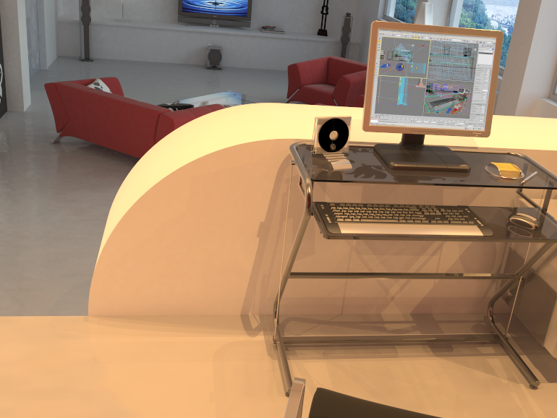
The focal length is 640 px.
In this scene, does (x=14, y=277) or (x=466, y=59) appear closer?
(x=466, y=59)

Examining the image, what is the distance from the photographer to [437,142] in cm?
240

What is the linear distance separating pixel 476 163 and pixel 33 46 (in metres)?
9.19

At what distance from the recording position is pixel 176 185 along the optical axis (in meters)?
2.30

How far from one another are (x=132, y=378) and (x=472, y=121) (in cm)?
143

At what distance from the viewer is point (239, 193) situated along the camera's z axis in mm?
2347

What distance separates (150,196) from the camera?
2305 mm

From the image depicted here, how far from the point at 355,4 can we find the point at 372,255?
10817mm

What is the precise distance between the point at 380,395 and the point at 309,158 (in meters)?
0.84

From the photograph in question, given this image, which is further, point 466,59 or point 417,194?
point 417,194

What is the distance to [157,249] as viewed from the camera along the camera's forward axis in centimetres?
239

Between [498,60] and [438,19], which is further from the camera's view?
[438,19]

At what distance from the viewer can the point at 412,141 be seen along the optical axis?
7.49 ft

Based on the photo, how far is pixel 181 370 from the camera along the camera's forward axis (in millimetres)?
2216

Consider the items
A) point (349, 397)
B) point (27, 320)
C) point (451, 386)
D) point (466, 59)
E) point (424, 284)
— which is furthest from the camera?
point (424, 284)

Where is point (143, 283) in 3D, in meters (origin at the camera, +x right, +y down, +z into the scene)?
(-0.51, 0.28, 2.45)

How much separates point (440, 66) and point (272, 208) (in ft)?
2.58

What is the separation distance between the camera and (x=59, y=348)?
2.27 metres

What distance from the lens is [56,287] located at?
449 centimetres

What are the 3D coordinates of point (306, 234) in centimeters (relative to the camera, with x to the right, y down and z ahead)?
(11, 10, 245)

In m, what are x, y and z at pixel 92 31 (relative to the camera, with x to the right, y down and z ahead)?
(-3.29, -3.16, 11.44)

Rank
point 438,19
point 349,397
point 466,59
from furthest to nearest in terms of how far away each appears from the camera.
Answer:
1. point 438,19
2. point 466,59
3. point 349,397

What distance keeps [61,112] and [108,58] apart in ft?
16.8
